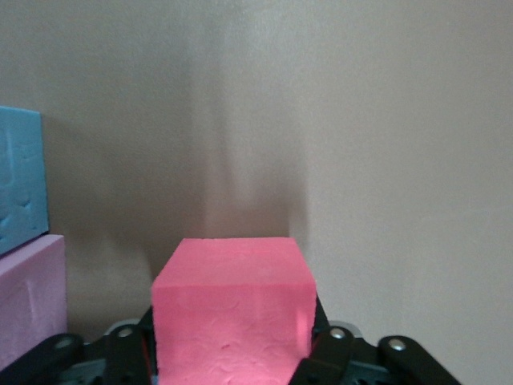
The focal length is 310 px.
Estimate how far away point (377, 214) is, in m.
0.181
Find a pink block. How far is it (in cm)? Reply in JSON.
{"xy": [234, 300], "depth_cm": 10.7}
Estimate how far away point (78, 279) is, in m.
0.163
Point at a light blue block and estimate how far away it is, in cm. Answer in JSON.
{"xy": [24, 208], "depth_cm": 13.6}
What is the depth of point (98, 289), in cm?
16.5
